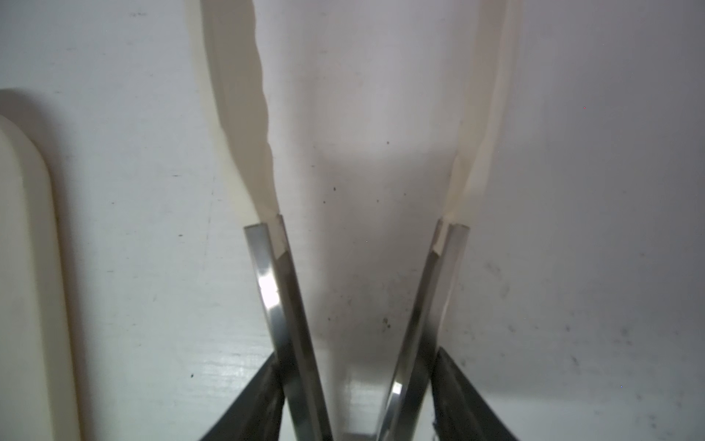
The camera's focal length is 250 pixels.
**Question:** What's the depth of the point at 552,204 in this frame?
(A) 4.4 cm (B) 15.3 cm (C) 6.6 cm (D) 10.1 cm
**Answer:** (D) 10.1 cm

**Question:** What's the depth of the point at 362,331 in this frame?
(A) 17.0 cm (B) 10.9 cm
**Answer:** (B) 10.9 cm

**Question:** What's the depth of the point at 454,341 in this frame?
(A) 22.2 cm (B) 10.6 cm (C) 5.0 cm
**Answer:** (B) 10.6 cm

**Question:** What's the depth of the point at 187,300 in this frame?
(A) 11.4 cm (B) 40.8 cm (C) 26.6 cm (D) 17.4 cm
**Answer:** (A) 11.4 cm

**Question:** What's the depth of the point at 438,417 in this frame?
(A) 19.3 cm (B) 6.1 cm (C) 13.1 cm (D) 8.9 cm
**Answer:** (D) 8.9 cm

**Question:** What's the depth of the point at 475,356 in this frame?
(A) 10.5 cm (B) 80.8 cm (C) 40.9 cm (D) 20.7 cm
**Answer:** (A) 10.5 cm

**Question:** How far away does the point at 467,412 sit from the point where this was shot?
(A) 6.5 cm (B) 3.3 cm
**Answer:** (A) 6.5 cm

